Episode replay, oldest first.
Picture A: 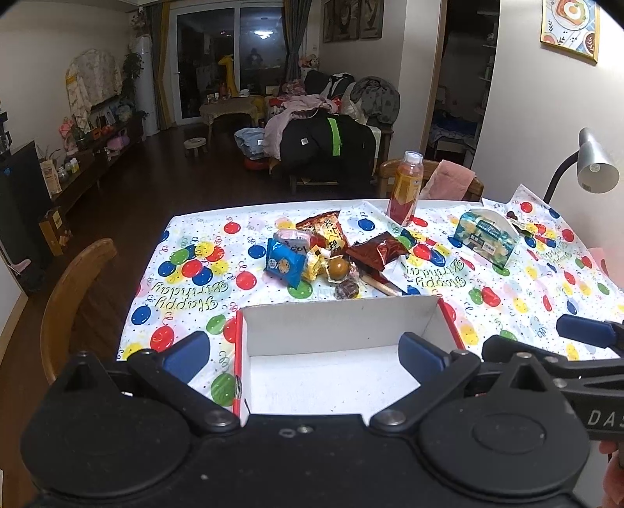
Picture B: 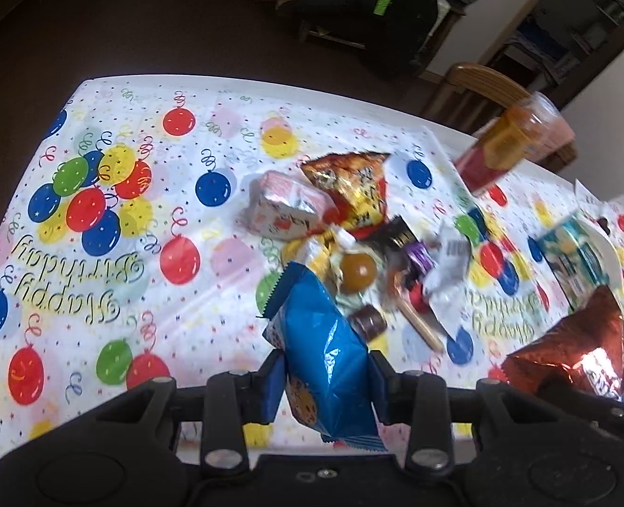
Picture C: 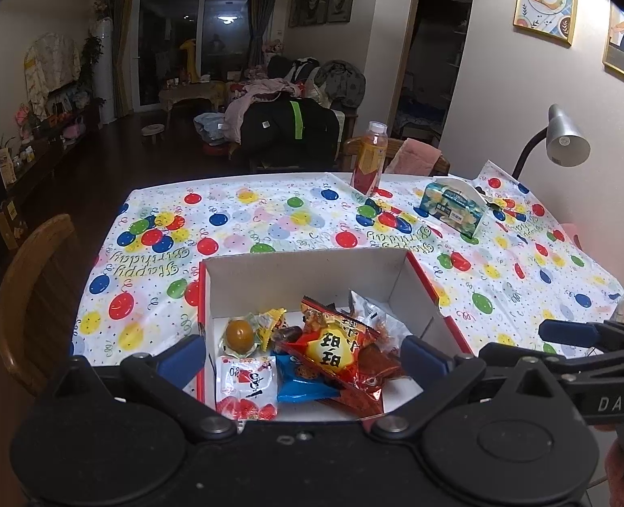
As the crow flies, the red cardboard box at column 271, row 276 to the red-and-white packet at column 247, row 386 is 5.7 inches.
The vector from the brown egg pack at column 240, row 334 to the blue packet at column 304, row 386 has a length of 4.2 inches.
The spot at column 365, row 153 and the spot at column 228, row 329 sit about 20.2 inches from each other.
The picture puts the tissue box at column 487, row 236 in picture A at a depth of 23.4 inches.
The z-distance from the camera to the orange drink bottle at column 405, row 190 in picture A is 25.3 inches.
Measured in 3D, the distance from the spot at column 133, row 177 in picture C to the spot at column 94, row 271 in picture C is 86.5 inches.
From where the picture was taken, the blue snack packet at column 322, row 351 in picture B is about 5.3 inches away.
